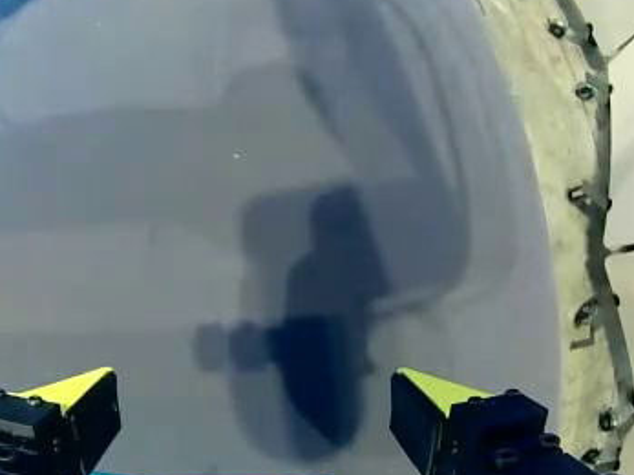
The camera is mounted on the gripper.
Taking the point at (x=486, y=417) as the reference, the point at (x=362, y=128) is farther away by 10.3 inches.
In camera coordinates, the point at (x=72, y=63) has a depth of 13.1 inches.
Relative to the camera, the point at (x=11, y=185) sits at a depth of 12.2 inches.
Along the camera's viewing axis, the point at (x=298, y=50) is 13.6 inches out.
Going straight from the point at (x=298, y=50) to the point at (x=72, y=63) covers 9.9 inches.
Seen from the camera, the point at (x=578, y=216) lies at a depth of 45.4 inches.
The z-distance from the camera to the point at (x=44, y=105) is 12.8 inches.
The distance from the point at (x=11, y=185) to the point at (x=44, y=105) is 3.8 inches.
